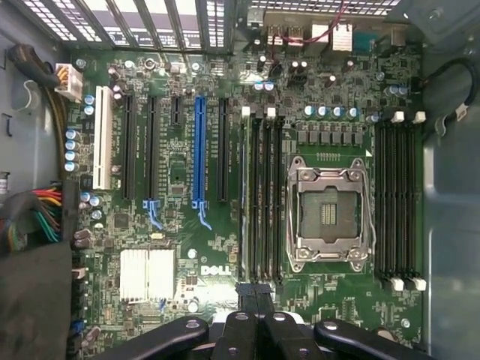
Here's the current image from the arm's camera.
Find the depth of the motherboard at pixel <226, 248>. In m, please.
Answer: 0.260 m
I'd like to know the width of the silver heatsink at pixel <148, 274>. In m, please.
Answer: 0.045 m
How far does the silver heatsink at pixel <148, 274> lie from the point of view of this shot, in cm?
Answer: 24.8 cm
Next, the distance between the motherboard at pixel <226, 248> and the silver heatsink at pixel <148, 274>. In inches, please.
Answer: 2.7 in
